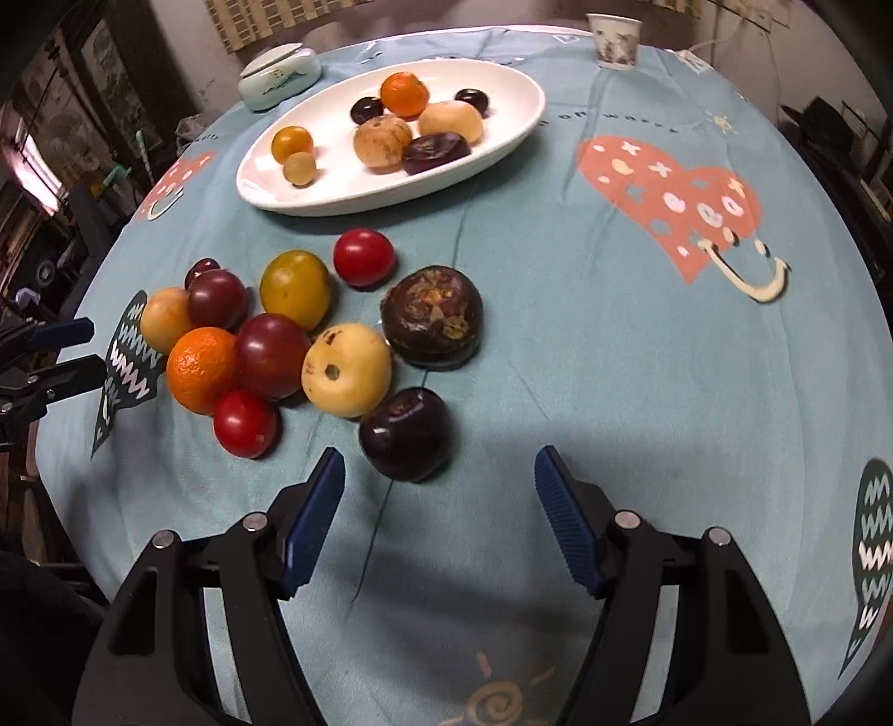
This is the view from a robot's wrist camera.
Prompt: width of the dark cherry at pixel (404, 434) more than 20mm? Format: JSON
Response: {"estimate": true}

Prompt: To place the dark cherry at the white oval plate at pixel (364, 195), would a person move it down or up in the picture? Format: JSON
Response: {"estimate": "up"}

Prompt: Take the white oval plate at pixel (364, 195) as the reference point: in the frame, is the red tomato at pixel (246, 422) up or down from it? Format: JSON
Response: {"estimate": "down"}

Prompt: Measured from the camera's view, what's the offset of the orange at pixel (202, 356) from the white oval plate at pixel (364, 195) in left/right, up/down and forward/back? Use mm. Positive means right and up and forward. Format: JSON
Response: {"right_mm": -71, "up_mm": -85, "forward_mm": -29}

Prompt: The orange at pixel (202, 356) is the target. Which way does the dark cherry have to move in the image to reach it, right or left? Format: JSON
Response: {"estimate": "left"}

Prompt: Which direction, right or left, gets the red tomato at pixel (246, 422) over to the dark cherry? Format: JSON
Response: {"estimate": "right"}

